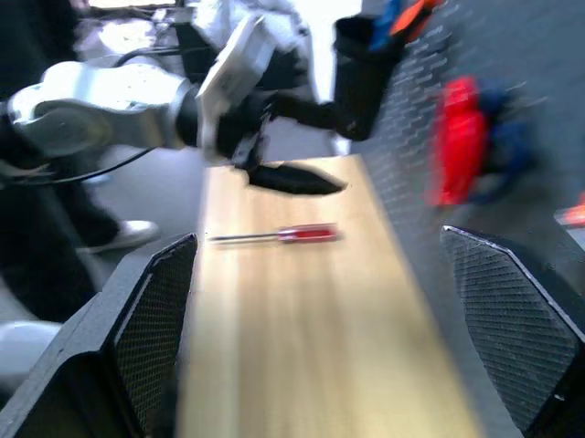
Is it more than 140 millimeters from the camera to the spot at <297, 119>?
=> yes
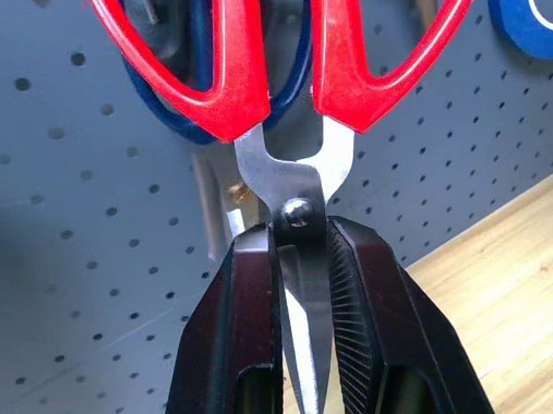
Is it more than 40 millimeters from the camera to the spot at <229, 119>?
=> yes
